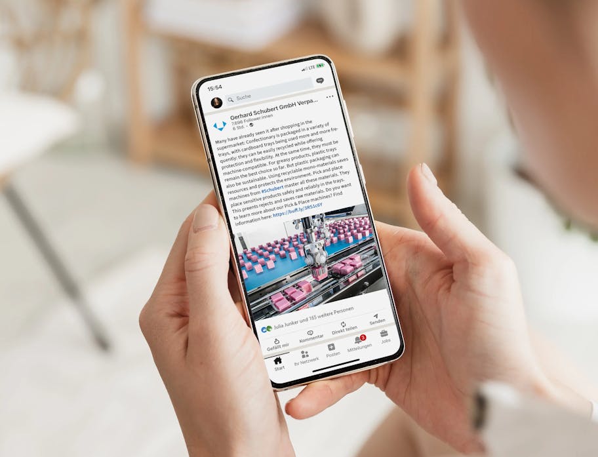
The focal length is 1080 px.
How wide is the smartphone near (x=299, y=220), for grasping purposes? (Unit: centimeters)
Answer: 6.8 centimeters
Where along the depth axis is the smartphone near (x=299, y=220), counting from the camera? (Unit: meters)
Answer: 0.521 meters
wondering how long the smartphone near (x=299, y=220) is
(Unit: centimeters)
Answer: 15.3 centimeters
